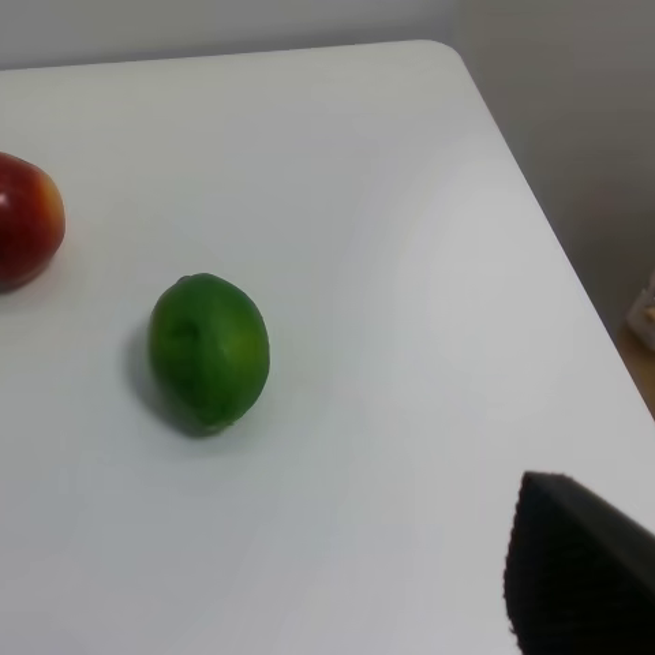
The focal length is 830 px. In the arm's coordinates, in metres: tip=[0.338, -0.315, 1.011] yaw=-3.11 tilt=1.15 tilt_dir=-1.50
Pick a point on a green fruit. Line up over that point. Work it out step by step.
Green fruit: at (209, 351)
Where the gripper would land: below the image
Error right in the image ≈ -0.019 m
Error up in the image ≈ 0.220 m
Image right, in the arm's axes = (cos(yaw), sin(yaw)) = (cos(-3.11), sin(-3.11)) = (-1.000, -0.032)
Image up, in the arm's axes = (-sin(yaw), cos(yaw)) = (0.032, -1.000)
Move = error right × image right + error up × image up = -0.019 × (-1.000, -0.032) + 0.220 × (0.032, -1.000) = (0.026, -0.219) m
Target = tip + move = (0.338, -0.315) + (0.026, -0.219) = (0.364, -0.534) m
Distance to move = √(0.026² + (-0.219)²) = 0.221 m
Lined up before the move (within 0.02 m)? 0.221 ≥ 0.02, so no
